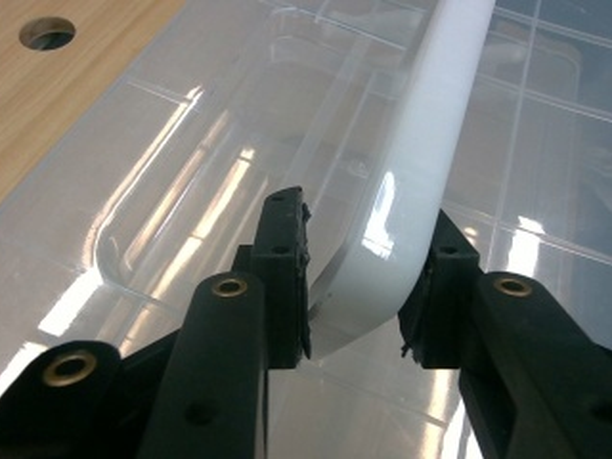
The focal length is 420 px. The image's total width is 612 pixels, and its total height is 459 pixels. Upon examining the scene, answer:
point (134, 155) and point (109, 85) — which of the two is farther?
point (109, 85)

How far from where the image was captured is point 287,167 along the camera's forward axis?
1.103ft

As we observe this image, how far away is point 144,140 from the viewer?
0.35 meters

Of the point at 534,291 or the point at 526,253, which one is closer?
the point at 534,291

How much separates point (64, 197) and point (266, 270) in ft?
0.97

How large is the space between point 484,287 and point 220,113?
32.6 cm

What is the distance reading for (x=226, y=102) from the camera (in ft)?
1.21

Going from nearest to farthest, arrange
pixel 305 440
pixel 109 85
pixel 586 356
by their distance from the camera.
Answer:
pixel 586 356 < pixel 305 440 < pixel 109 85

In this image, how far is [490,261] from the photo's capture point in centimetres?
31.1

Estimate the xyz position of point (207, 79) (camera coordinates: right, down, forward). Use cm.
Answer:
(-9.0, -13.8, 38.2)

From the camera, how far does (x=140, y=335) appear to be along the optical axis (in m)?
0.27

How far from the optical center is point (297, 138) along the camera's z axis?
1.147 feet

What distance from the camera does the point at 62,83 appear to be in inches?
14.60

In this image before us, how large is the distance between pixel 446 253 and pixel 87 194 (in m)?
0.31

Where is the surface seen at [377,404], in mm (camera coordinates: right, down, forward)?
(46, 112, 264)

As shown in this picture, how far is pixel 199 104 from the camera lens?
1.206ft

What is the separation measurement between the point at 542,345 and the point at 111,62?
0.43m
